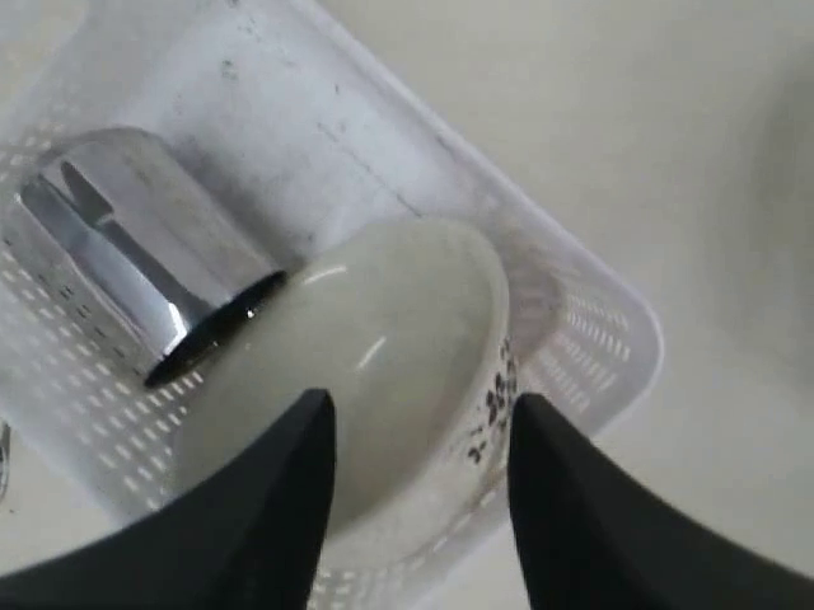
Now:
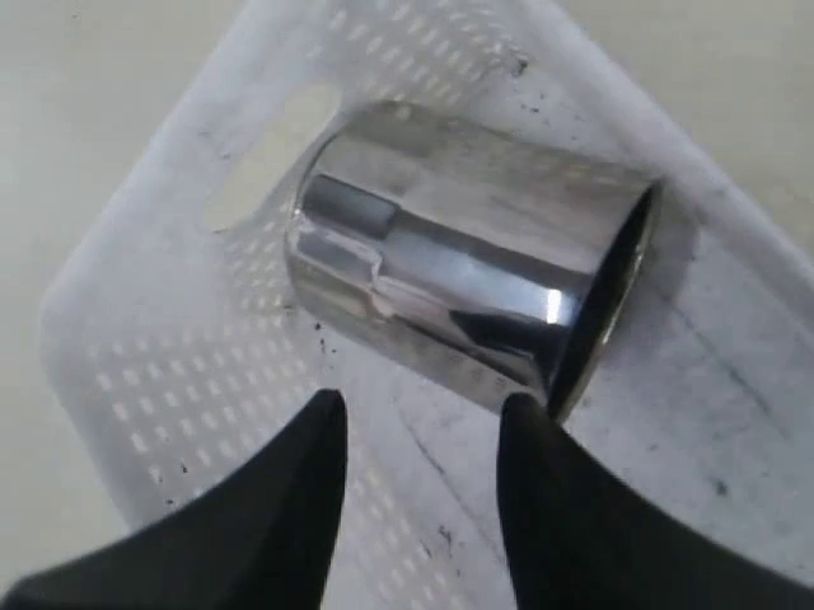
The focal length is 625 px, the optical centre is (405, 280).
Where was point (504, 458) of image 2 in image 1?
on the gripper
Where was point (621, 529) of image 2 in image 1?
on the gripper
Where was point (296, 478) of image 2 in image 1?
on the gripper
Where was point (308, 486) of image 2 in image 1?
on the gripper
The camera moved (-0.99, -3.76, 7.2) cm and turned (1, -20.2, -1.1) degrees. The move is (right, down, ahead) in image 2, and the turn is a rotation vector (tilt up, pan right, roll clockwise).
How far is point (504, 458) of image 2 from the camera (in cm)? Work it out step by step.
Same point in image 1: it moves with the camera, so can't triangulate
Depth ≈ 11.0 cm
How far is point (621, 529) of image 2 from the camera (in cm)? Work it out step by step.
Same point in image 1: it moves with the camera, so can't triangulate
Depth ≈ 7.2 cm
